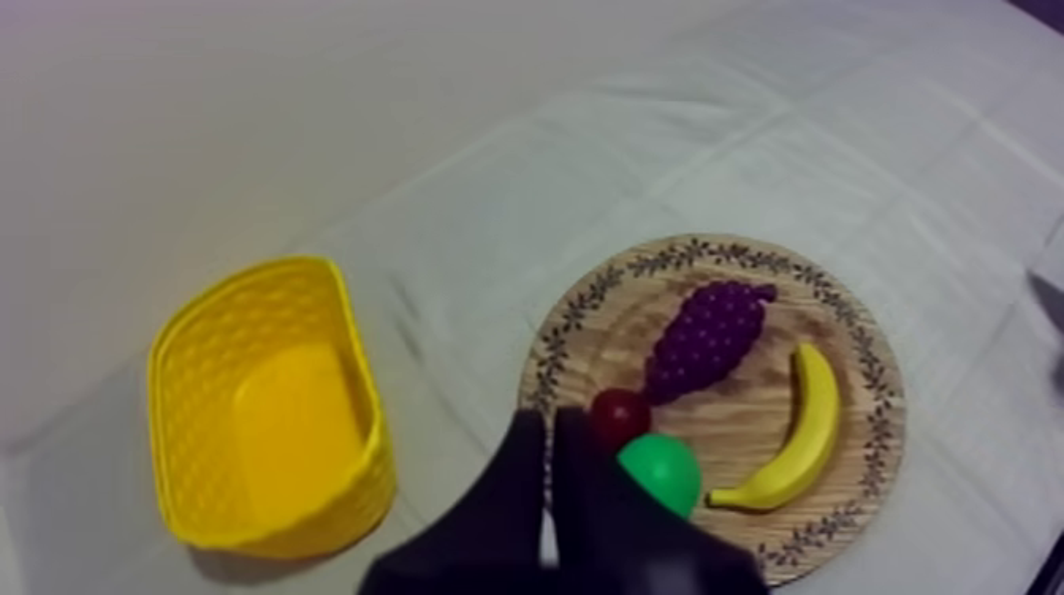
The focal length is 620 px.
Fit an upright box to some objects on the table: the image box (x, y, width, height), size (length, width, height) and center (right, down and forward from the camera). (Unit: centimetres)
yellow woven basket: [149, 256, 247, 303], [23.9, 19.2, 11.3], [-21.1, 10.0, 46.4] cm

